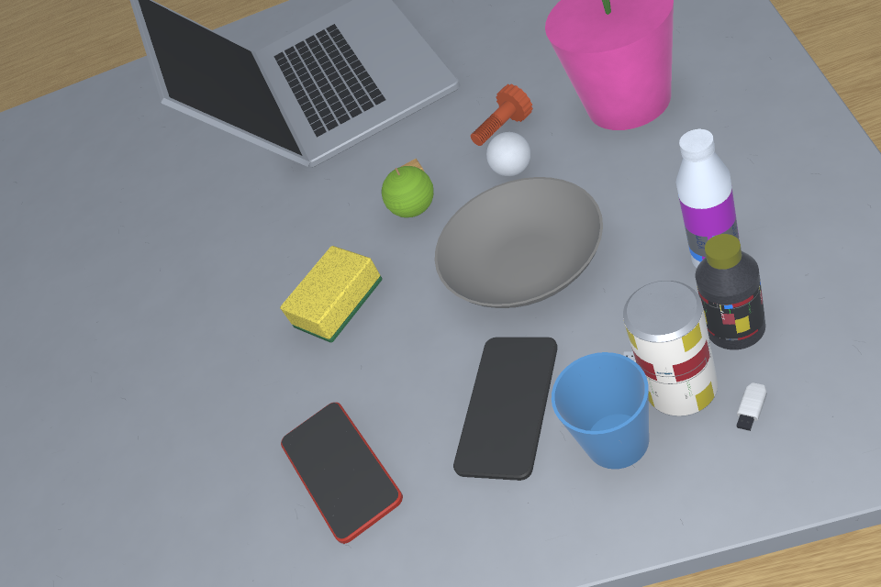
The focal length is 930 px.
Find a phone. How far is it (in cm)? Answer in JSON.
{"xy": [507, 409], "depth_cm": 90.7}
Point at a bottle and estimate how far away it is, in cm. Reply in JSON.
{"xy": [730, 293], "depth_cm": 81.6}
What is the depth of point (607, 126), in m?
1.128
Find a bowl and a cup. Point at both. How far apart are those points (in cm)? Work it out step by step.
Bowl: pixel (518, 242), depth ≈ 105.4 cm
Cup: pixel (605, 405), depth ≈ 86.1 cm
Difference in the image plane ≈ 17.4 cm
Depth difference = 105.4 - 86.1 = 19.3 cm
Total distance = sqrt(difference in the image plane^2 + depth difference^2) = sqrt(17.4^2 + 19.3^2) = 26.0 cm
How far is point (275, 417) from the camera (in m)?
1.010
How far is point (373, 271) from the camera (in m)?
1.077
